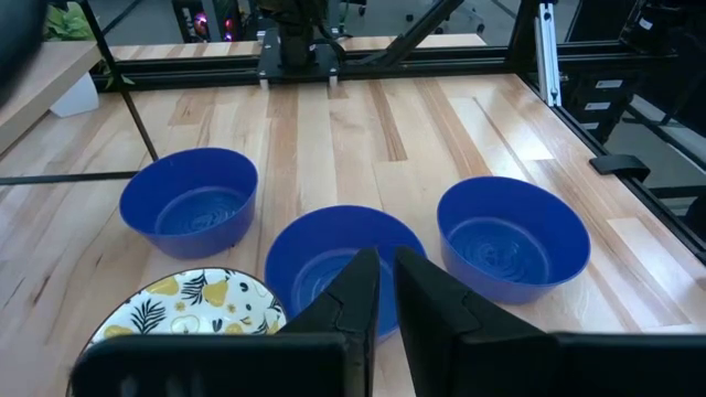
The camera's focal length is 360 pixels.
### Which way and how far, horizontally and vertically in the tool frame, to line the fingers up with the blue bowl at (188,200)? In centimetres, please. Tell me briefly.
Go 19.3 cm left and 7.5 cm down.

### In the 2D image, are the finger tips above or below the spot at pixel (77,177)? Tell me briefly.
The finger tips appear below the spot at pixel (77,177) in the 2D image.

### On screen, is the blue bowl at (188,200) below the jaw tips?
No.

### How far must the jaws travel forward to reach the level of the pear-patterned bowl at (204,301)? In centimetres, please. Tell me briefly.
Looks like 12.5 cm.

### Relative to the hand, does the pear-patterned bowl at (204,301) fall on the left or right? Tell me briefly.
I'd say left.

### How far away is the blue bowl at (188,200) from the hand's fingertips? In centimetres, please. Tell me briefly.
33.8 cm away.

